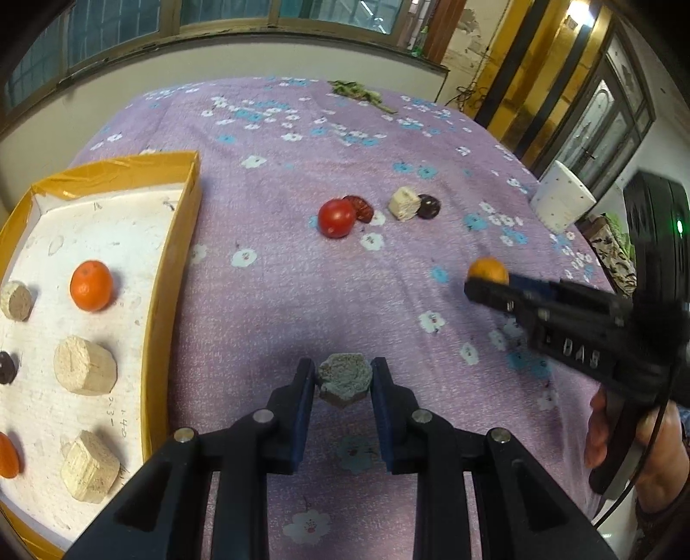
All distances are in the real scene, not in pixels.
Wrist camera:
the spot at pixel column 367, row 198 → the spot at pixel column 419, row 398 length	181 mm
the spot at pixel column 349, row 285 → the spot at pixel column 189, row 98 length	445 mm
the spot at pixel column 224, row 264 → the spot at pixel column 152, row 145 length	244 mm
the spot at pixel column 525, row 274 depth estimate	248 mm
viewer distance to the spot at pixel column 224, row 264	173 mm
